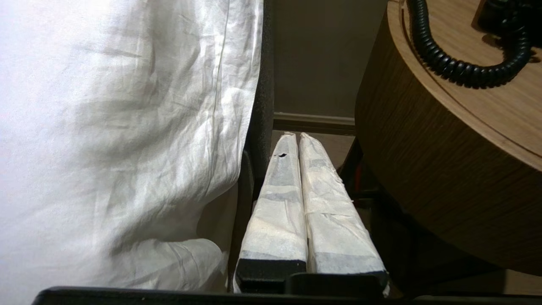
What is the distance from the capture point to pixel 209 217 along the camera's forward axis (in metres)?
0.32

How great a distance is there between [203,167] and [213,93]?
0.230 feet

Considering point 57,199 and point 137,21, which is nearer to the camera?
point 57,199

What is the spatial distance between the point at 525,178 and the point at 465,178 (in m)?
0.04

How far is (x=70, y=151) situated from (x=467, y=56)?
0.33 meters

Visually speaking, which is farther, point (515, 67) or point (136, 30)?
point (515, 67)

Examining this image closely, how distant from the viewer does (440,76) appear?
0.25m

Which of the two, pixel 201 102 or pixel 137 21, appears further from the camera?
pixel 201 102

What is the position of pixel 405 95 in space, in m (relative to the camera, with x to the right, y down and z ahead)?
(0.130, -0.062, 0.271)

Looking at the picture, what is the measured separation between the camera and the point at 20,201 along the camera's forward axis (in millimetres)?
137

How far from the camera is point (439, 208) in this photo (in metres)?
0.31

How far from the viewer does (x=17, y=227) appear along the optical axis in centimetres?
13.7

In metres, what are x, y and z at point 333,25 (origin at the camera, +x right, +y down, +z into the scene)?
(0.144, -0.328, 0.674)

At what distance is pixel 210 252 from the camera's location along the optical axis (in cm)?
25.2

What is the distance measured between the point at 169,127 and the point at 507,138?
26.6 cm

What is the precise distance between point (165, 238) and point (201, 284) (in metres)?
0.06

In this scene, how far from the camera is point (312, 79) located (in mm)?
849

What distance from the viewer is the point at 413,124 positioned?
27.7cm

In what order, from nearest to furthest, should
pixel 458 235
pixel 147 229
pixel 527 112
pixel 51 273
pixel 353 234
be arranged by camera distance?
pixel 353 234, pixel 51 273, pixel 147 229, pixel 527 112, pixel 458 235

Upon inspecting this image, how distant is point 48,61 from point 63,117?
35 mm

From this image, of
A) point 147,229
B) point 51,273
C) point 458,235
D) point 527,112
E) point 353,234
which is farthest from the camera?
point 458,235

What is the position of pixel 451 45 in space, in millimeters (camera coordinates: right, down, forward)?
(172, -110, 266)

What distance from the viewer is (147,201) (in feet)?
0.58
